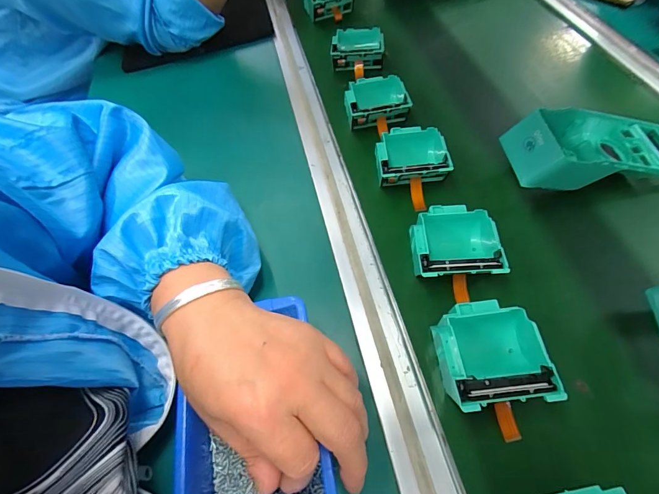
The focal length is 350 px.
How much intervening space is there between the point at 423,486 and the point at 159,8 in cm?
64.4

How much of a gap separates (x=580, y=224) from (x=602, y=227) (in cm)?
2.1

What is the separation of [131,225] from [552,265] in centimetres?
36.6

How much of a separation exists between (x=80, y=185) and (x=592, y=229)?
0.463 meters

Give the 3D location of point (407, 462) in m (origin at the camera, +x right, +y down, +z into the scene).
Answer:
(0.057, 0.155, 0.257)

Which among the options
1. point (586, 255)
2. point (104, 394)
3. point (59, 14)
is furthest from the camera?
point (59, 14)

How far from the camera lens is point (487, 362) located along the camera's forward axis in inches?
11.47

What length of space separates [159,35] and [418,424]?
23.90 inches

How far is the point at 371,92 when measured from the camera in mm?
452

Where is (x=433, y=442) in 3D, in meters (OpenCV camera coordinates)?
(0.078, 0.146, 0.265)

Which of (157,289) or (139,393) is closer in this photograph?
(157,289)

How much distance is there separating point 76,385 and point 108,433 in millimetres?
36

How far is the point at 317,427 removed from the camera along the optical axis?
0.204m

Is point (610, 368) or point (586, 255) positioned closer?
point (610, 368)

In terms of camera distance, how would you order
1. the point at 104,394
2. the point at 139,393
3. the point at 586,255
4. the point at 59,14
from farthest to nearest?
the point at 59,14, the point at 586,255, the point at 139,393, the point at 104,394

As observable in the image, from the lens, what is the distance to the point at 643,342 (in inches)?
11.43

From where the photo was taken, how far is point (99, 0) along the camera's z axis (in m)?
0.483

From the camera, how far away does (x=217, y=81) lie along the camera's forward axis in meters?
0.570

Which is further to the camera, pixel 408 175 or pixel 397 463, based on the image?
pixel 408 175

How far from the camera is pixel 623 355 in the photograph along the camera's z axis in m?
0.287

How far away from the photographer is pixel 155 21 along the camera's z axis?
0.513 metres

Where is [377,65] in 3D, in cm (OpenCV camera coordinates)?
(7.2, -26.8, 51.4)

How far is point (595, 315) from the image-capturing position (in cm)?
30.6
